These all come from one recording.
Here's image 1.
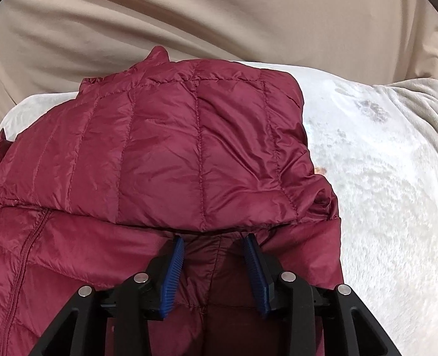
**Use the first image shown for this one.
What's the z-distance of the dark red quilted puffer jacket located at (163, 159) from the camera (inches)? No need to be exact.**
The depth is 4 inches.

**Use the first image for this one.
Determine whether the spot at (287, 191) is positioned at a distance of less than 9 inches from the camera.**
yes

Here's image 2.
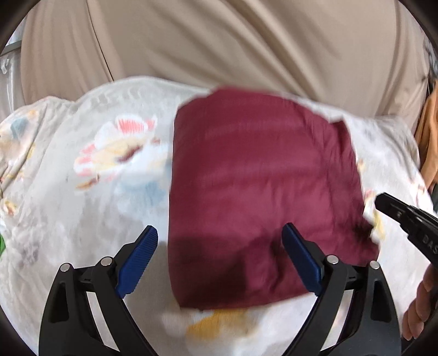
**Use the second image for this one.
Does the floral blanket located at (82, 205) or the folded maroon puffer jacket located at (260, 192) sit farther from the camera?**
I'd go with the floral blanket.

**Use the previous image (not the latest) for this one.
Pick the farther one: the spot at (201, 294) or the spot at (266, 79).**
The spot at (266, 79) is further away.

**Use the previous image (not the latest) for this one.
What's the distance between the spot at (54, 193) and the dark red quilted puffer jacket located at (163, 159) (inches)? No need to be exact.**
Best guess: 4 inches.

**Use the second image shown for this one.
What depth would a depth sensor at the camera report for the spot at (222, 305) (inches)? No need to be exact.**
Its depth is about 4 inches.

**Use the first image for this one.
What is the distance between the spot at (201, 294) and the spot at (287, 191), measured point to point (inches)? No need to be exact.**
It comes to 3 inches.

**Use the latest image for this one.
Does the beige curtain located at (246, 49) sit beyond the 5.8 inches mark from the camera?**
yes

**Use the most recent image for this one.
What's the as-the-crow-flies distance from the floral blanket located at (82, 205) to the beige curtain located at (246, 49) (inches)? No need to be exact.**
roughly 18 inches

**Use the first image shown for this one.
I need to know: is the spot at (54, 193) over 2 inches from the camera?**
yes

